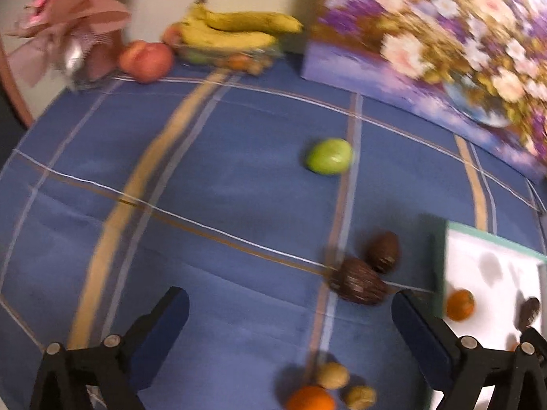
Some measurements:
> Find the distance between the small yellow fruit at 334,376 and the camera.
0.16 metres
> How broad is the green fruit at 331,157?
0.05 metres
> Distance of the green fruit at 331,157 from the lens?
0.25 metres
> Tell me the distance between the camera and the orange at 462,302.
0.19 metres
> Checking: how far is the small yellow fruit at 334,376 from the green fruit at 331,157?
0.21 metres
